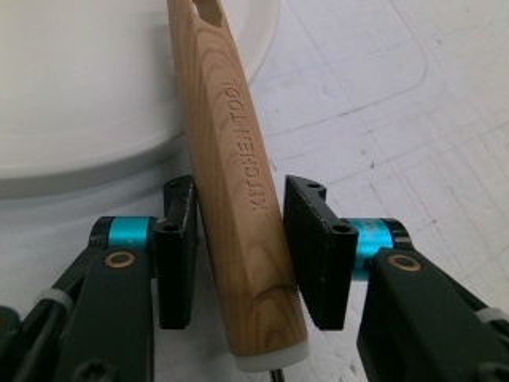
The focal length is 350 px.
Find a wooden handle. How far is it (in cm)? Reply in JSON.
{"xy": [266, 328], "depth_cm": 7.6}
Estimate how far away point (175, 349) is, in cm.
9.6
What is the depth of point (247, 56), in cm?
12.8
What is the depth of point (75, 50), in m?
0.109
